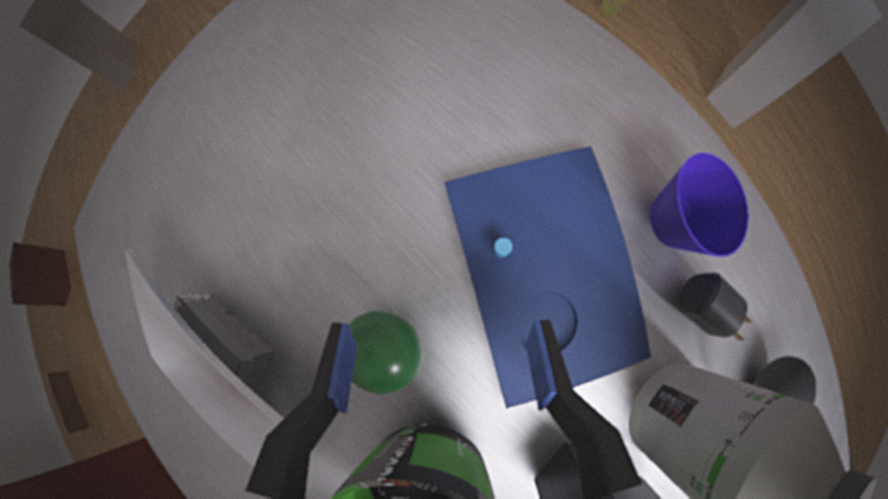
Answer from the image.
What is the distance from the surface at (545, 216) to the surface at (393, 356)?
10.5 cm

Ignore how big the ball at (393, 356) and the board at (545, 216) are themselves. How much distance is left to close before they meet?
3.3 cm

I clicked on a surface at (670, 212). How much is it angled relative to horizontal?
78 degrees

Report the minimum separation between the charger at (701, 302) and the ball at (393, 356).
15.2 cm

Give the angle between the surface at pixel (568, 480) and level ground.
90 degrees

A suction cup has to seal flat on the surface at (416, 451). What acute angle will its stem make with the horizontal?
4 degrees

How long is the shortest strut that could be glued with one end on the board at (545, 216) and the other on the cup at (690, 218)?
2.4 cm

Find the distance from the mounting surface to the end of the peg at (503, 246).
1.3 cm

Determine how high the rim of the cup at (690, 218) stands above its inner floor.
4.2 cm

